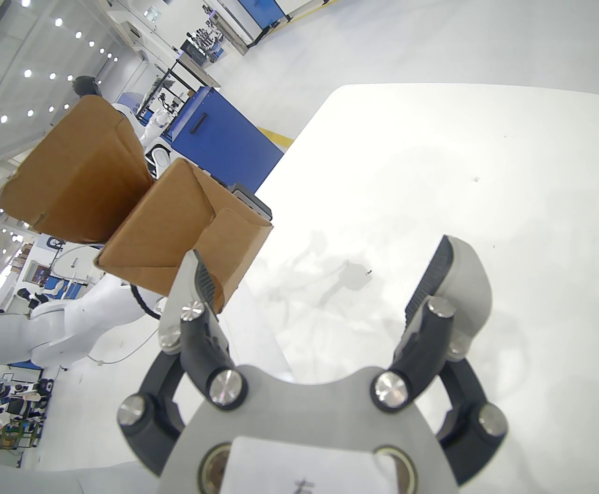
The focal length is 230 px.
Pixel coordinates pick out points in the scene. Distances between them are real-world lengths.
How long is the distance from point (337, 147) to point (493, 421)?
566mm

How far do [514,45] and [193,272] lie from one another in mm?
1926

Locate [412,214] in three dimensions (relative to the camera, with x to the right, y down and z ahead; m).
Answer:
(0.171, -0.038, 0.366)

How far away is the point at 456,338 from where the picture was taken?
74 mm

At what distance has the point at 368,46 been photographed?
6.788 feet

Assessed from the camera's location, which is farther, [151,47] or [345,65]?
[151,47]

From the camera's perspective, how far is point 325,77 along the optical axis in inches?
91.44

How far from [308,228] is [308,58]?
3.29m

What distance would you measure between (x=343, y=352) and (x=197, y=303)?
11.98 inches

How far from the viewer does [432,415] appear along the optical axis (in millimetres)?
247

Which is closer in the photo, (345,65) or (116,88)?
(345,65)

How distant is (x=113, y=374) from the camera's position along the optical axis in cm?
257.2

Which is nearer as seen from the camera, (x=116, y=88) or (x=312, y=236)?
(x=312, y=236)

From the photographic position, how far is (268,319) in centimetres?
45.1

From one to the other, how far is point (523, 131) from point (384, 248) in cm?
26.0

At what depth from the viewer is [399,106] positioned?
0.48 m

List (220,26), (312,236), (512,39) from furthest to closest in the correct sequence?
(220,26) → (512,39) → (312,236)

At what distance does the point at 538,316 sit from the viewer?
23.0 centimetres

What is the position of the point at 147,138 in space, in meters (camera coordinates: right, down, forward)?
(-1.420, -0.896, 1.918)

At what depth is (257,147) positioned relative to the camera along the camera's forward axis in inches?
60.22

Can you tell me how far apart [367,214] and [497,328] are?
0.24 meters

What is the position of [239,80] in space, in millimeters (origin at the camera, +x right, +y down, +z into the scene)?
(-1384, -3276, 4516)

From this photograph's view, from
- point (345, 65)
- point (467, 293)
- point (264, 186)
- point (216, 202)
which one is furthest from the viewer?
point (345, 65)
